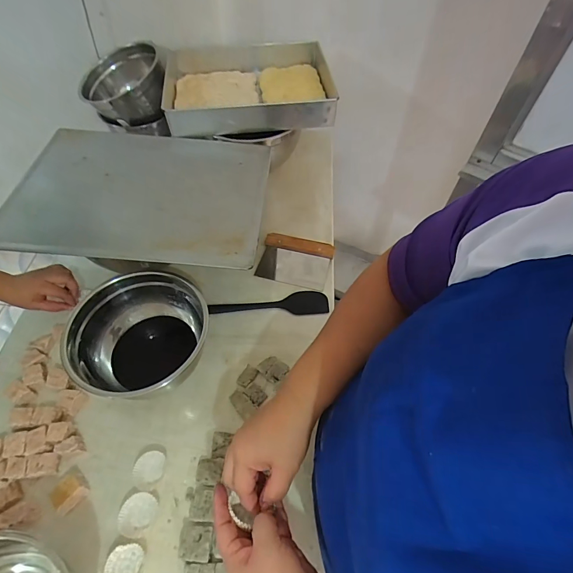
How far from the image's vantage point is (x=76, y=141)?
71.5cm

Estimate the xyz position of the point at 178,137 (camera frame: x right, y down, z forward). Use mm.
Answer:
(-227, -315, 746)

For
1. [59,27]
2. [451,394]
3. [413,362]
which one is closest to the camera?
[451,394]

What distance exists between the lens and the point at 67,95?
1.04m

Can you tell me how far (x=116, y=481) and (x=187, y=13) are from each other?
3.158 feet

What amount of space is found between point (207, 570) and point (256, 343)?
32.9 centimetres

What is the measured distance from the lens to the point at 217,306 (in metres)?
0.68

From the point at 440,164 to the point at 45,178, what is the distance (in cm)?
112.6

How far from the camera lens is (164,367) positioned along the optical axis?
675 millimetres

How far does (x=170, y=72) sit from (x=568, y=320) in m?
0.99

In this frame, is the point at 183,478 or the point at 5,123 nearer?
the point at 183,478

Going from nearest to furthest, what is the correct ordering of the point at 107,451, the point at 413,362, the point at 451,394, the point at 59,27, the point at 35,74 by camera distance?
the point at 451,394
the point at 413,362
the point at 107,451
the point at 59,27
the point at 35,74

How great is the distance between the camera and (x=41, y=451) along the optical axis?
525 millimetres

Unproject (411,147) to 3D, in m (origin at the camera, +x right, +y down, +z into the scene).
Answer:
(0.388, -0.434, 1.106)

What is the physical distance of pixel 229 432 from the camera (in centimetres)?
56.1

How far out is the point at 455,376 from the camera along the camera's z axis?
0.706 feet

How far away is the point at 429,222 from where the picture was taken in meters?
0.35

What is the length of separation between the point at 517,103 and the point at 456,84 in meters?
0.55

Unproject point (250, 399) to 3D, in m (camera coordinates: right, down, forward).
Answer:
(-0.059, 0.184, 0.575)

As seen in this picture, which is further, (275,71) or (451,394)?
(275,71)

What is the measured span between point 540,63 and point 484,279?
0.50 meters

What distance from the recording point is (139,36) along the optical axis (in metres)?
0.87
